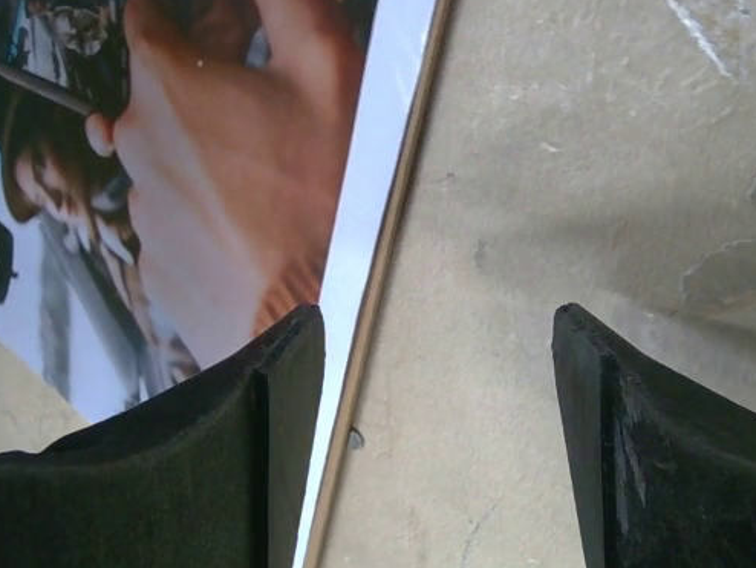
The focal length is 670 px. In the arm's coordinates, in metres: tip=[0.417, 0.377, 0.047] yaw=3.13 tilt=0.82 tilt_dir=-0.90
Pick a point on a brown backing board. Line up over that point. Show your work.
Brown backing board: at (368, 319)
Where the gripper would land: (502, 280)
Offset right in the picture ≈ -0.045 m
Offset up in the picture ≈ -0.021 m
Picture right, in the arm's axes = (cos(yaw), sin(yaw)) = (cos(3.13), sin(3.13)) = (-1.000, 0.012)
Picture up, in the arm's axes = (-sin(yaw), cos(yaw)) = (-0.012, -1.000)
Move = offset right × picture right + offset up × picture up = -0.045 × (-1.000, 0.012) + (-0.021) × (-0.012, -1.000) = (0.045, 0.020) m
Goal = tip + move = (0.417, 0.377) + (0.045, 0.020) = (0.462, 0.397) m
Length of the move = √(0.045² + 0.020²) = 0.049 m
Lined up before the move (within 0.02 m)? 0.049 ≥ 0.02, so no
